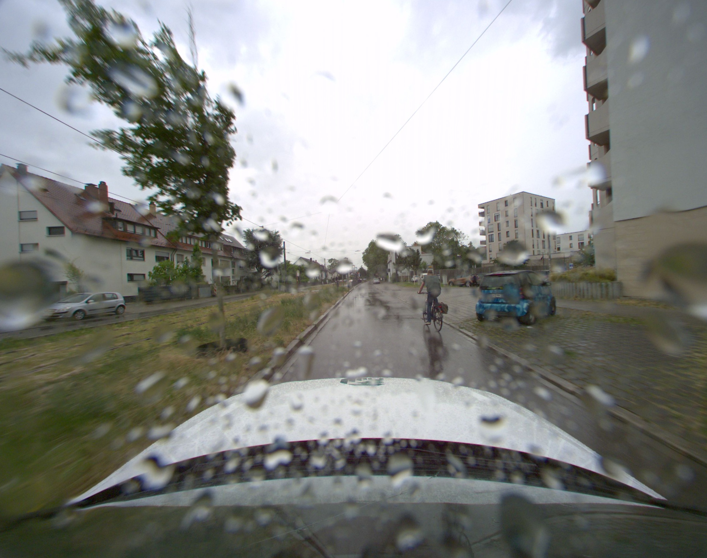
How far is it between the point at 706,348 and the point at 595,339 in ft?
4.57

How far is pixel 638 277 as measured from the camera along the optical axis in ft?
34.0

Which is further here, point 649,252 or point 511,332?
point 649,252

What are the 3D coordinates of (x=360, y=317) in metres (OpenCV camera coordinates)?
(0.07, 1.52, 10.12)

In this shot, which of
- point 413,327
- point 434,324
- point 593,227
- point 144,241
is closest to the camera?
point 434,324

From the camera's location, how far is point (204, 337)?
20.3 ft

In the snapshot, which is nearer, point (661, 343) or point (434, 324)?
point (661, 343)

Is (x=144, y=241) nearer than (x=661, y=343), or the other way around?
(x=661, y=343)

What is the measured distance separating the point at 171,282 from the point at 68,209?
10342 millimetres

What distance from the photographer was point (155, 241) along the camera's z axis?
31553 millimetres

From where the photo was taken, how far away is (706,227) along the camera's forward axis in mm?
8930

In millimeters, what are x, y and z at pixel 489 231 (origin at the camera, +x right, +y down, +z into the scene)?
(38573, -13268, 77932)

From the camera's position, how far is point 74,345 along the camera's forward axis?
25.7 ft

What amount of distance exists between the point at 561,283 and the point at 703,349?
32.3 ft

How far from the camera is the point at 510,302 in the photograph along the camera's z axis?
7.60 m

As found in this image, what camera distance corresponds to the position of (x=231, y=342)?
554 cm

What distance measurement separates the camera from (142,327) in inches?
433

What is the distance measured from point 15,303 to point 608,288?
4124 centimetres

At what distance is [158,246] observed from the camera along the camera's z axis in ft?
102

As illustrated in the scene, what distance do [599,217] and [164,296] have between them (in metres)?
35.0

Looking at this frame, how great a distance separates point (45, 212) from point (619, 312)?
38.1 meters

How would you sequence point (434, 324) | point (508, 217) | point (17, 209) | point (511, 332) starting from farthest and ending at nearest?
point (508, 217)
point (17, 209)
point (434, 324)
point (511, 332)

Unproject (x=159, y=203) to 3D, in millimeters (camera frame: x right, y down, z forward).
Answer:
(-3515, -1286, 4676)
